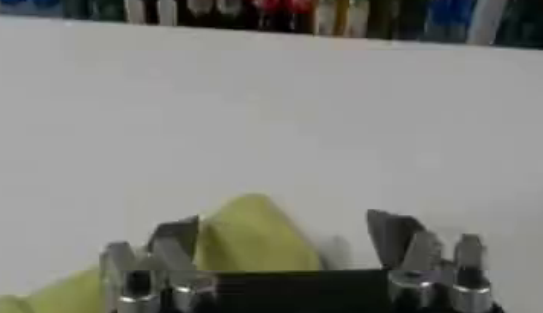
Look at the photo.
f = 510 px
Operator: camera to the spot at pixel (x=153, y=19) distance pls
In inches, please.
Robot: around 45.8 inches
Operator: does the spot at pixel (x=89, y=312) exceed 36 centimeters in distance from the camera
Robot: no
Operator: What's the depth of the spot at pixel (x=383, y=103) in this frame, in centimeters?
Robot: around 33.0 centimeters
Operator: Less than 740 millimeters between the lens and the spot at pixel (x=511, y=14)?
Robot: no
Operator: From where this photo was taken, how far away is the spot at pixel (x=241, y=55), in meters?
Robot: around 0.368 meters
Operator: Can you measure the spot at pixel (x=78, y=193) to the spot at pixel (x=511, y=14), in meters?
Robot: around 1.064 meters
